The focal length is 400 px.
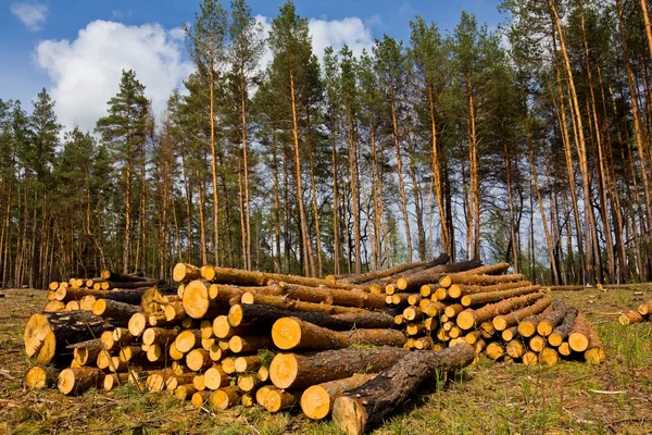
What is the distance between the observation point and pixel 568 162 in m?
17.2

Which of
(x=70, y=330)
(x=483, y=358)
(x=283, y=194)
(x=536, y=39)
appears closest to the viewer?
(x=70, y=330)

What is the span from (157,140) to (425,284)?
24.1 metres

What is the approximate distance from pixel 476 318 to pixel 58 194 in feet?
108

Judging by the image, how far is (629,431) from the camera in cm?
359

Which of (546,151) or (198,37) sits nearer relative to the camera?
(198,37)

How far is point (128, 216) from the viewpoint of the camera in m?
23.7

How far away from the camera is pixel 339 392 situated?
4.10 m

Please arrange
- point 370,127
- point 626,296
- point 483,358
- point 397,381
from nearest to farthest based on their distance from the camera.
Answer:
point 397,381, point 483,358, point 626,296, point 370,127

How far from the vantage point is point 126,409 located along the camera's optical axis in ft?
14.9

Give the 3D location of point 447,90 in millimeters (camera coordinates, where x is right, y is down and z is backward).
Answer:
(5714, -5970, -18734)

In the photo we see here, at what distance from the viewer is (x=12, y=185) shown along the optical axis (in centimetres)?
2961

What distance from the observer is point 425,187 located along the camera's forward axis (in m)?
25.0

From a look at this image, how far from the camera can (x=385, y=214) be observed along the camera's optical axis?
101 feet

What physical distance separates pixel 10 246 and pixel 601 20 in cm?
4514

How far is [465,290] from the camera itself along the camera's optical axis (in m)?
7.40

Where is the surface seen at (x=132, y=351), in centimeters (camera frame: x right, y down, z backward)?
(-261, 181, -535)

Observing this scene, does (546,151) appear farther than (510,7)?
Yes

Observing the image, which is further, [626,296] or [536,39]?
[536,39]

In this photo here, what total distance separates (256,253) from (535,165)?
82.6ft

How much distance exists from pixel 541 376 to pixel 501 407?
161cm

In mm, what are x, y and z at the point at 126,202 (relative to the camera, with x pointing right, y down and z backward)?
(-11999, -883, -23906)

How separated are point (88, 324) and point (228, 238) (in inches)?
771
